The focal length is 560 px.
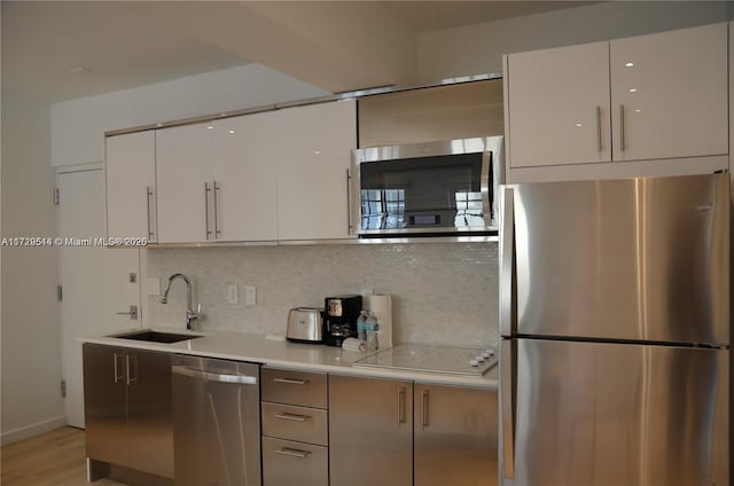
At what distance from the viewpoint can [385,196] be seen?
112 inches

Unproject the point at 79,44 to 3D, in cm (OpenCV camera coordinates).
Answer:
(-169, -117, 330)

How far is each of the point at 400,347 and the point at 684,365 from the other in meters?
1.49

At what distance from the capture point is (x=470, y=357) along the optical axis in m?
2.76

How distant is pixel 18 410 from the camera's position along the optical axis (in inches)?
175

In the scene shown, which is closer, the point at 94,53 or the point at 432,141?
the point at 432,141

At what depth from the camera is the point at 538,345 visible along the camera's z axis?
6.68 feet

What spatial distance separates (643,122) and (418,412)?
1.51 meters

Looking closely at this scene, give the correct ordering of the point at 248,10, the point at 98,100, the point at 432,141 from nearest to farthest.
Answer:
the point at 248,10
the point at 432,141
the point at 98,100

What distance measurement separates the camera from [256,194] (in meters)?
3.29

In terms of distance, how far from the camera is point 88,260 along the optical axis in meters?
4.62

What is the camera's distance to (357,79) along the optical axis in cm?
290

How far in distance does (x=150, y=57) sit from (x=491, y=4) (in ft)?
7.04

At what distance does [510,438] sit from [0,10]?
3.06 metres

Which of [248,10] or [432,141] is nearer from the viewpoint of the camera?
[248,10]

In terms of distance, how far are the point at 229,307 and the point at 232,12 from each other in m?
2.25

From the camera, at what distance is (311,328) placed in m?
3.24

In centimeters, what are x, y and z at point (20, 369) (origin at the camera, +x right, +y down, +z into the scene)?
(-275, 100, 445)

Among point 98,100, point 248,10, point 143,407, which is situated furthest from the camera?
point 98,100

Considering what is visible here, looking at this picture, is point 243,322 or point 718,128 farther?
point 243,322

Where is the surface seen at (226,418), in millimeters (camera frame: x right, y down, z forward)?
(-747, 937, 2988)

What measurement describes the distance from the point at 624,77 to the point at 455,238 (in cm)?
99

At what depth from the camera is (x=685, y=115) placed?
7.01 ft
